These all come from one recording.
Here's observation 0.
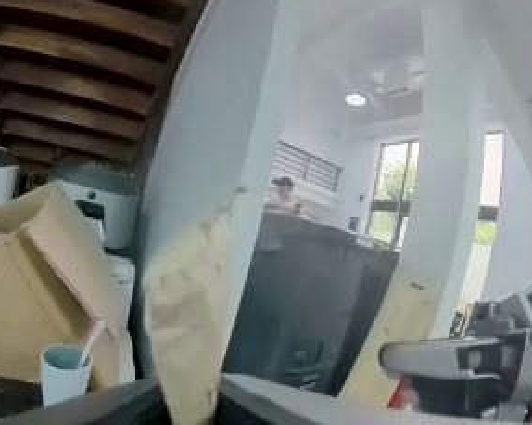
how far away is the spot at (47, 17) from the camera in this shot About 1.17 meters
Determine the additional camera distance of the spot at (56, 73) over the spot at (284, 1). About 0.65 meters
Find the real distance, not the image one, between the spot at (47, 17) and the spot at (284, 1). About 1.43 meters
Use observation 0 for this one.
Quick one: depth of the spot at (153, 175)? About 2.32 meters
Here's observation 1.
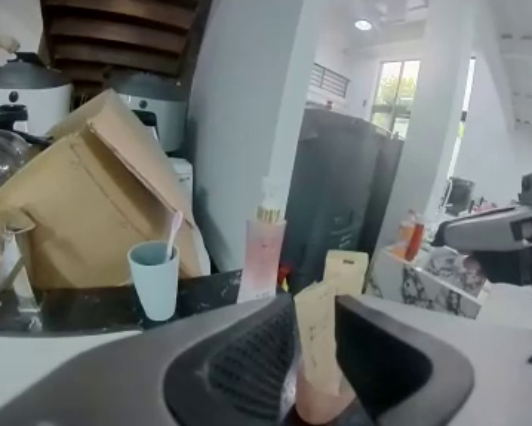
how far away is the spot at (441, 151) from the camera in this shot About 0.92 meters
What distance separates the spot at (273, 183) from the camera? About 0.37 meters
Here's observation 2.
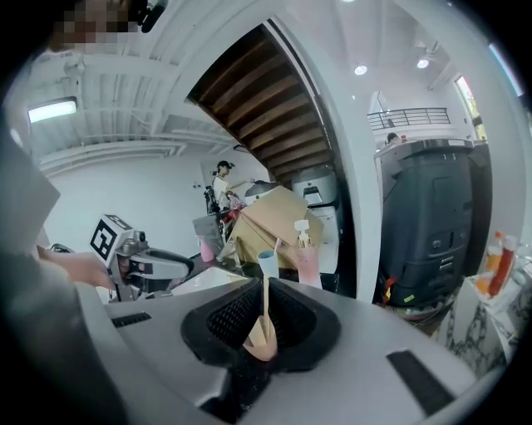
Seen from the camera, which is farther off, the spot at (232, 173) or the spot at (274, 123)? The spot at (232, 173)
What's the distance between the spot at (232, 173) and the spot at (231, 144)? About 0.89 meters
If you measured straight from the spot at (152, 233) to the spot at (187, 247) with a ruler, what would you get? About 0.75 meters
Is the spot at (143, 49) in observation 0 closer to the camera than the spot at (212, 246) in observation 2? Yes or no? No
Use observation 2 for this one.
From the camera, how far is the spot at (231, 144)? About 2.70 meters
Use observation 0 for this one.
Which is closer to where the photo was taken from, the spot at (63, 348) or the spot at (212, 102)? The spot at (63, 348)
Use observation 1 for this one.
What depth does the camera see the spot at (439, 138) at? About 0.92 meters
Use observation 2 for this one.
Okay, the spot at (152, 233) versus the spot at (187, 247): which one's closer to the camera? The spot at (152, 233)
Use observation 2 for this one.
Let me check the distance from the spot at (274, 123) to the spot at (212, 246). About 1.85 meters
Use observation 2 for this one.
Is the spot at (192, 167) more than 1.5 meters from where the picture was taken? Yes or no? Yes
